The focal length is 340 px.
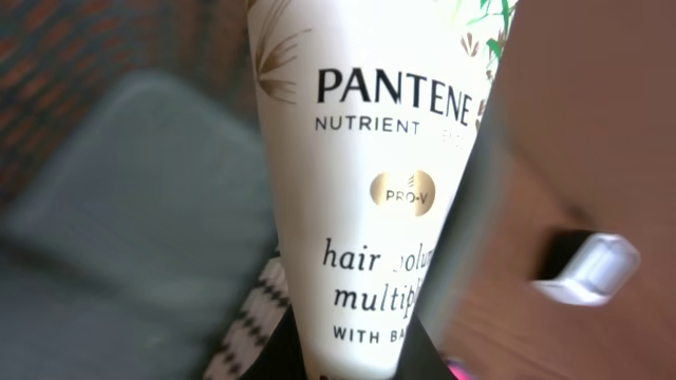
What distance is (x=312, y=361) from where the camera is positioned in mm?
65

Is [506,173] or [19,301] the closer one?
[19,301]

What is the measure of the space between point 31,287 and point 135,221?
0.103 metres

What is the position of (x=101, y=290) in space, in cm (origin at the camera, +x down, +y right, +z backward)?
(9.8, -23.1, -33.2)

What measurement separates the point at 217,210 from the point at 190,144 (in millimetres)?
78

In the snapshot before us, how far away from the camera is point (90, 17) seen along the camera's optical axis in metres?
0.341

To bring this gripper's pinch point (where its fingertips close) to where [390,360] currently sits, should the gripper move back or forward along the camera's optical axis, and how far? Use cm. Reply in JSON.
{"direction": "back", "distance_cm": 3.6}

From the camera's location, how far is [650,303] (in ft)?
2.339

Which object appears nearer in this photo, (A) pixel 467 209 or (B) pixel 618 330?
(A) pixel 467 209

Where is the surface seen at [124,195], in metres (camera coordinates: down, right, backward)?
(0.005, -0.217, -0.344)

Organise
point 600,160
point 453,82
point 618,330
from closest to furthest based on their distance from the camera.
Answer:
1. point 453,82
2. point 600,160
3. point 618,330

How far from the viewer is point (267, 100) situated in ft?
0.216

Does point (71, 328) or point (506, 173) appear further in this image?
point (506, 173)

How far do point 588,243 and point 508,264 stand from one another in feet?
0.416

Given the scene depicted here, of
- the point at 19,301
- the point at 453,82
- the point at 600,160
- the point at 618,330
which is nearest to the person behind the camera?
the point at 453,82

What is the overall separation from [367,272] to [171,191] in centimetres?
35.1

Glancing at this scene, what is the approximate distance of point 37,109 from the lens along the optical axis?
31.9 cm

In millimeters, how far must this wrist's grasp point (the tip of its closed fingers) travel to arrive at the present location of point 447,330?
485

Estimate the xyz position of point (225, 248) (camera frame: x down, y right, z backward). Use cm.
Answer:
(6.3, -12.5, -37.6)

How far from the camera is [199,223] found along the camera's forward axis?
1.208 feet

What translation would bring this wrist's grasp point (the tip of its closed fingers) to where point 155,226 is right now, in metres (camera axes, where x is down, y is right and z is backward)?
(0.003, -0.188, -0.257)

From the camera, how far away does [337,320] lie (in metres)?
0.062

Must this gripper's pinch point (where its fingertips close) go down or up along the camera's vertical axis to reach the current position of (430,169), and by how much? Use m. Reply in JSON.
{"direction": "up", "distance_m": 0.037}

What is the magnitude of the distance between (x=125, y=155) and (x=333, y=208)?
361mm

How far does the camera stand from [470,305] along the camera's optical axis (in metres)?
0.535

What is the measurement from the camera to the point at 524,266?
58.4 centimetres

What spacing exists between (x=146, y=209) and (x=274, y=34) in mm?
347
